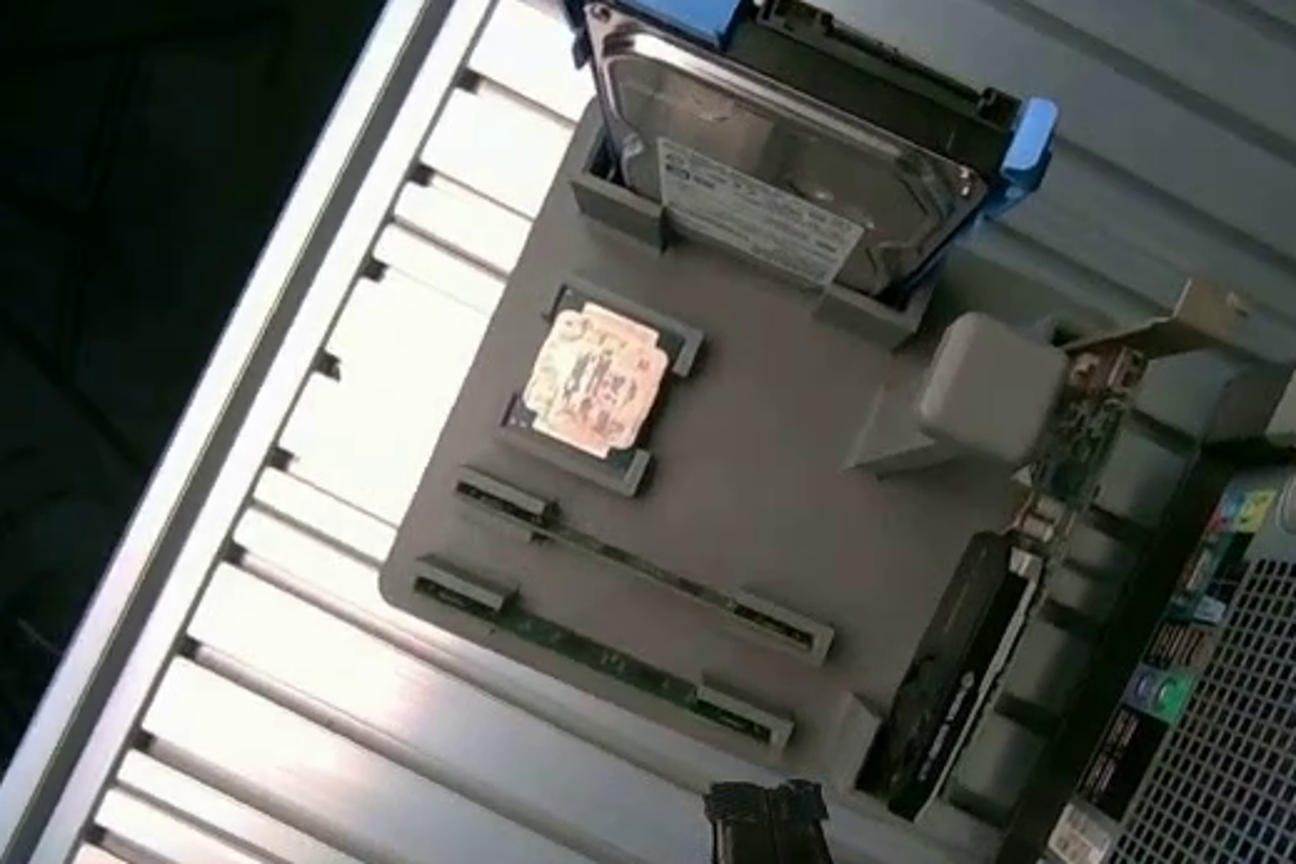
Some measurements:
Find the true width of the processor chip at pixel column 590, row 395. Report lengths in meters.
roughly 0.044m
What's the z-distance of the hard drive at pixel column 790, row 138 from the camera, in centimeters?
roughly 23.3cm
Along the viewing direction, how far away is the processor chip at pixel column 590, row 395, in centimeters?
roughly 34.9cm
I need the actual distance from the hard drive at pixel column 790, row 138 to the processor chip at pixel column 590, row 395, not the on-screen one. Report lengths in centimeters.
roughly 13.9cm
